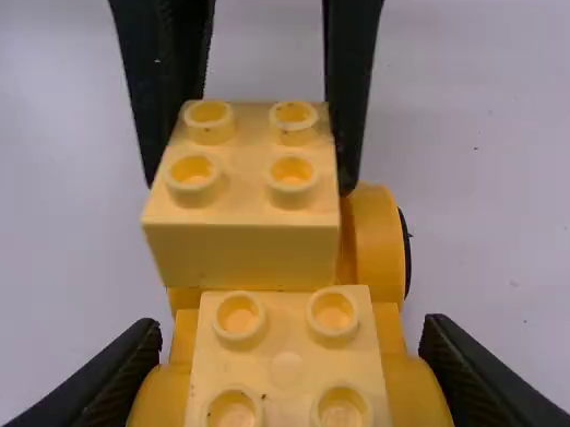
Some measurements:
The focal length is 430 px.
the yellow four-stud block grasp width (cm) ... 3
